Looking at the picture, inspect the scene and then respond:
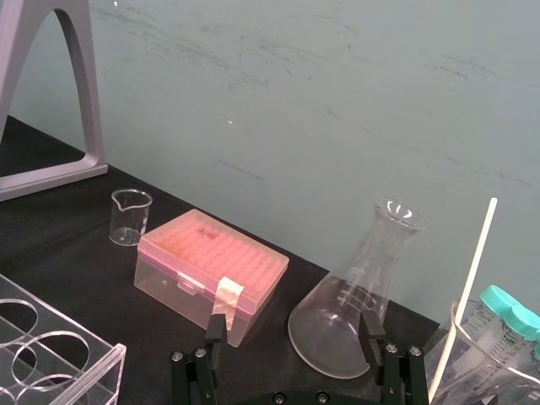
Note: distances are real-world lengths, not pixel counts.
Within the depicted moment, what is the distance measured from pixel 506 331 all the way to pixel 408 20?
0.493 m

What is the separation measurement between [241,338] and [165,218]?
0.204 meters

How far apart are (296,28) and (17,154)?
18.97 inches

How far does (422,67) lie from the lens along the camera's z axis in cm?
54.7

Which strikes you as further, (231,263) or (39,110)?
(39,110)

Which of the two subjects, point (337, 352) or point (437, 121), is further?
point (437, 121)

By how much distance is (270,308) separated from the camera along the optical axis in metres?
0.337

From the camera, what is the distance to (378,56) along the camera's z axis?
0.563 m

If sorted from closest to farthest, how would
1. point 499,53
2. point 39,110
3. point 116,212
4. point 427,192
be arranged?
point 116,212, point 499,53, point 427,192, point 39,110

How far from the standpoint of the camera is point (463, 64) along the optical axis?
0.528 meters

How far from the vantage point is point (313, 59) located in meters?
0.599

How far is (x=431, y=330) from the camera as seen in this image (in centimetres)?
38.9

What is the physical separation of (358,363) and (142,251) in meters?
0.211

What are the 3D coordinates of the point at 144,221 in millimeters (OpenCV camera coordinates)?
(-135, 14, 349)

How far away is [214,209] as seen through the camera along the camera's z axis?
0.781 m

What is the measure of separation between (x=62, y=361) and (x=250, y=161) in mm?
558

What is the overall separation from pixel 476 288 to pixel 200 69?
696 millimetres

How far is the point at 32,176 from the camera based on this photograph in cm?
37.5

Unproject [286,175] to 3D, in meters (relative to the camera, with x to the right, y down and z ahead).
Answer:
(0.027, -0.066, 0.689)

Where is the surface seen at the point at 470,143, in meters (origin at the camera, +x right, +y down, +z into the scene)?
(0.335, -0.109, 0.561)

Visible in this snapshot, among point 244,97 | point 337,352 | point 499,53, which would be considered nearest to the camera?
point 337,352

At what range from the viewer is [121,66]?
73.3 centimetres

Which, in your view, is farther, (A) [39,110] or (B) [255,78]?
(A) [39,110]
